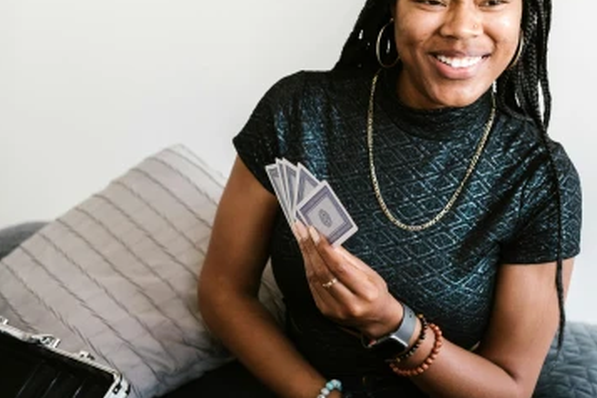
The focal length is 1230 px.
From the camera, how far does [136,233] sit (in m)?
2.45

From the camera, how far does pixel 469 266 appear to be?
1975 millimetres

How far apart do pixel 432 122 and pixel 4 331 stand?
79 centimetres

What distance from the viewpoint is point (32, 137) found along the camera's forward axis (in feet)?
10.6

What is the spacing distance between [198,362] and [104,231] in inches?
13.8

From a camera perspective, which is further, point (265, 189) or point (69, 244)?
point (69, 244)

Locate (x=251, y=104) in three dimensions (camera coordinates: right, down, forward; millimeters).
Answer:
(-109, -221, 2893)

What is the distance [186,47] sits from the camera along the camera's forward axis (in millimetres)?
2954

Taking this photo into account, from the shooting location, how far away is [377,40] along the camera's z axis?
213 centimetres

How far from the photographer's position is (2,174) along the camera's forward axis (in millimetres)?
3304

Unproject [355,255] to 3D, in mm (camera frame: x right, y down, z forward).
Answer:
(93, 92, 2002)

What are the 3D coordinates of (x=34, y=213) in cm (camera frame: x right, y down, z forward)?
(-70, 4, 327)

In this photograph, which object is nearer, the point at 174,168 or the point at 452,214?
the point at 452,214

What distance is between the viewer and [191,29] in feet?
9.65

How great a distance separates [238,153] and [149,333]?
416 mm

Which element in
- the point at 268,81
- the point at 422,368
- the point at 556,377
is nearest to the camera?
the point at 422,368

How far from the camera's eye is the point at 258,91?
2872 millimetres

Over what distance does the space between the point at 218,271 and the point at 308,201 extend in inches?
12.3

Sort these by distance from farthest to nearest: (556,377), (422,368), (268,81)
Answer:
(268,81) → (556,377) → (422,368)

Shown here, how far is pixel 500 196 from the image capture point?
200 centimetres

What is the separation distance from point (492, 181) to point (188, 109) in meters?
1.15

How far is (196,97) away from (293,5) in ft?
1.14

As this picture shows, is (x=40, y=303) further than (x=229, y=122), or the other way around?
(x=229, y=122)
